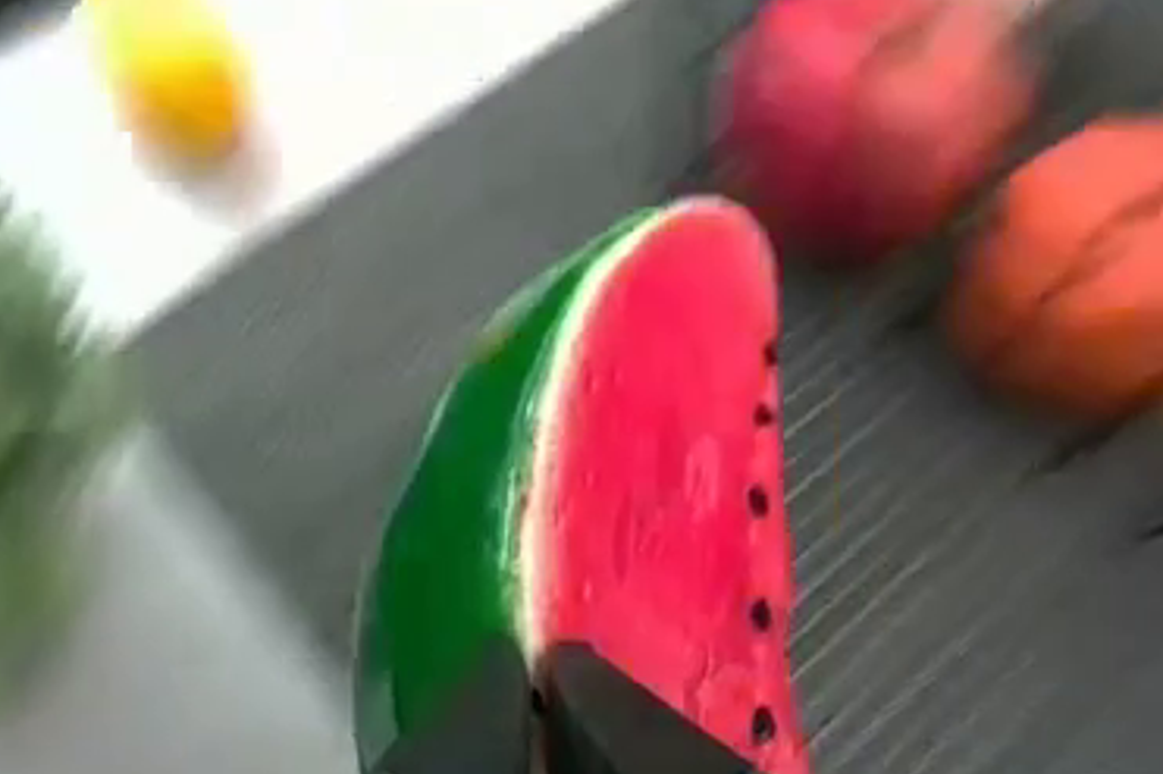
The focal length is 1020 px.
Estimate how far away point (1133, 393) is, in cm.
26.9
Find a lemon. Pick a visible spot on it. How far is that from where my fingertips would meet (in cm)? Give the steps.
Where the fingertips would meet: pixel (535, 681), depth ≈ 11.0 cm
Lemon: pixel (170, 57), depth ≈ 30.9 cm
Forward = object depth - fingertip depth = 30.9 - 11.0 = 19.9 cm
Right of the fingertips ≈ -9.3 cm
Down from the fingertips ≈ -15.6 cm
Total distance = √(forward² + right² + down²) = √(19.9² + (-9.3)² + (-15.6)²) = 26.9 cm
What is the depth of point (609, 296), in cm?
11.5
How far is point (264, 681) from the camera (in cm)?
27.2
